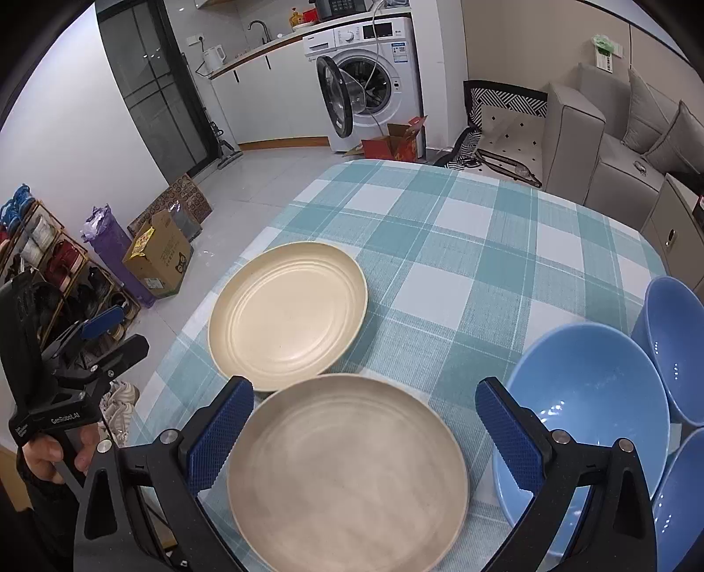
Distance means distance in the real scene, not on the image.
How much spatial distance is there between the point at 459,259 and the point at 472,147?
4.939ft

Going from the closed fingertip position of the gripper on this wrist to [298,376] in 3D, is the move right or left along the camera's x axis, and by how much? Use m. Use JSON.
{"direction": "left", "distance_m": 0.066}

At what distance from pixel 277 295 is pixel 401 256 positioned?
0.163 m

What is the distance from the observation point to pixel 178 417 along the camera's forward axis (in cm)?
25.4

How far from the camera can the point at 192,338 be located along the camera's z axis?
0.320 meters

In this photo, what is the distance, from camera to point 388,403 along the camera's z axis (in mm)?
221

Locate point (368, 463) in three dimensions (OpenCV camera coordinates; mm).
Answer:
(3, 135, 202)

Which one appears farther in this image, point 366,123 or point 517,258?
point 366,123

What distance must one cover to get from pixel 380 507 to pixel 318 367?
0.479 ft

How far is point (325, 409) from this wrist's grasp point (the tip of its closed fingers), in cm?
12.3

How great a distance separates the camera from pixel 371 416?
223mm

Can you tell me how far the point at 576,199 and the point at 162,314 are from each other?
76.69 inches

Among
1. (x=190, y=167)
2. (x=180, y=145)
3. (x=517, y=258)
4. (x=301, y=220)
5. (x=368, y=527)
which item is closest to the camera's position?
(x=368, y=527)

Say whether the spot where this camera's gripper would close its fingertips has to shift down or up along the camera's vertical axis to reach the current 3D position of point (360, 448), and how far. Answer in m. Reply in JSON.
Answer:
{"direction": "down", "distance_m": 0.088}

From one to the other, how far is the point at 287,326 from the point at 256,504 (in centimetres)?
19.7

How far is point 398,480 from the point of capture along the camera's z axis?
189mm

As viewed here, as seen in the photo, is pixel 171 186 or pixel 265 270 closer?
pixel 265 270

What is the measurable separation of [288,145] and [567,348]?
2249 mm

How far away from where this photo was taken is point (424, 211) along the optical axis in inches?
15.02

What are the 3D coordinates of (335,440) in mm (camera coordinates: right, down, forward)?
(-26, 120, 217)

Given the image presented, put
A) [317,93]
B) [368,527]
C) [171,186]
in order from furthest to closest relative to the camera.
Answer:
[317,93], [171,186], [368,527]

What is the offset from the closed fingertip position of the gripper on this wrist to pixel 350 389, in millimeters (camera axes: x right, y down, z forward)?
(-14, 38, 100)

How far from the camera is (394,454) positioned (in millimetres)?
203

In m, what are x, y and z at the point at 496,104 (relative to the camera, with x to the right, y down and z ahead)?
(0.827, -1.260, 1.195)

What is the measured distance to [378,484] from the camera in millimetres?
191

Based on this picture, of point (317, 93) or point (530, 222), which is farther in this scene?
point (317, 93)

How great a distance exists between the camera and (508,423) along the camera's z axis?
0.074m
